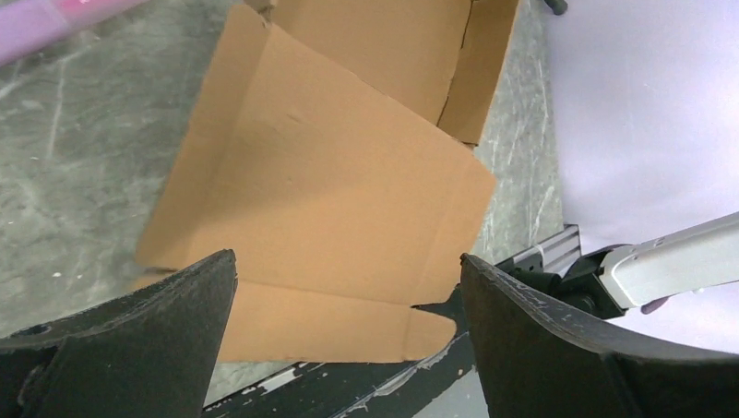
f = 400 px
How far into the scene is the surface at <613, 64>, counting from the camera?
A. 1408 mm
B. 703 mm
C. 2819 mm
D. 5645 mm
B.
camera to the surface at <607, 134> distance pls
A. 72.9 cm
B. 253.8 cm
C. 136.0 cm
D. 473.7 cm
A.
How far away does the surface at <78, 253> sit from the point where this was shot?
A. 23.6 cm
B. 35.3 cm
A.
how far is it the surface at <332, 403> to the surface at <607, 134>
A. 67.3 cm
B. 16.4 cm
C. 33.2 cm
A.
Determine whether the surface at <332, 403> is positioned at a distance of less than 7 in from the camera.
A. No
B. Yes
A.
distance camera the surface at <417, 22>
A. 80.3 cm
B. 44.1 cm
B.
